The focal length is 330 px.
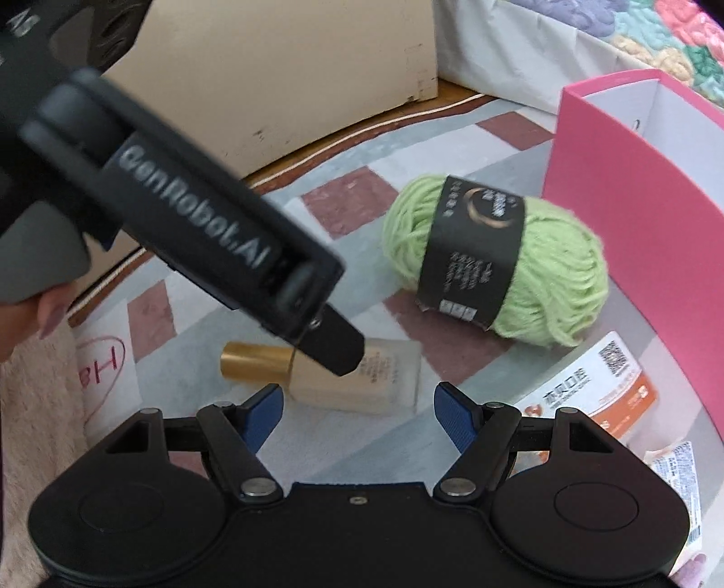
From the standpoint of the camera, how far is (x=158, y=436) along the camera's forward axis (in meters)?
0.068

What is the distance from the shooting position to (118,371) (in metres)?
0.212

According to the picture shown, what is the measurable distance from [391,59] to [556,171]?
0.710ft

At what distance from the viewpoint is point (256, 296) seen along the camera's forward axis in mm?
66

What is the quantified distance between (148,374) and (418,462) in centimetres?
19.1

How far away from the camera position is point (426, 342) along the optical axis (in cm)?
19.1

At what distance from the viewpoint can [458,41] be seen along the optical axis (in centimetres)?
30.0

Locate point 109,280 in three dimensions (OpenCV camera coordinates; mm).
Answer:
(-246, -33, 266)

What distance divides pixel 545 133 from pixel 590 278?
0.250m

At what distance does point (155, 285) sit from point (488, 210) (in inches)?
10.10

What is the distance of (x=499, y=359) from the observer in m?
0.178

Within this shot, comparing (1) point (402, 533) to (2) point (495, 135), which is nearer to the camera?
(1) point (402, 533)

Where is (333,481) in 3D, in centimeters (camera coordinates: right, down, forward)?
(-1.3, 8.7, 16.0)

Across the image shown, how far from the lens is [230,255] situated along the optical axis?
0.061 metres

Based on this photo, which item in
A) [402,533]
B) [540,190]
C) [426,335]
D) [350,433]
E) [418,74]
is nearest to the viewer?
[402,533]

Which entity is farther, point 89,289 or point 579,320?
point 89,289

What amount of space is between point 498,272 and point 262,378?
129 mm

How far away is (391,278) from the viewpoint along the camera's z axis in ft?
0.708

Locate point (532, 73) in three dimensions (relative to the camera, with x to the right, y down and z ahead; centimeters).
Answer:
(19.9, -27.4, 27.2)

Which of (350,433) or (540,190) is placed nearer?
(350,433)

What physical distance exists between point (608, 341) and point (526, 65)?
0.330m

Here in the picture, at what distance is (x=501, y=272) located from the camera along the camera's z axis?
0.138m

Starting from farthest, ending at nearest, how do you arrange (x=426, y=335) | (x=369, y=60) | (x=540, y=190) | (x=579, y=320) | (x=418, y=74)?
(x=418, y=74)
(x=369, y=60)
(x=540, y=190)
(x=426, y=335)
(x=579, y=320)
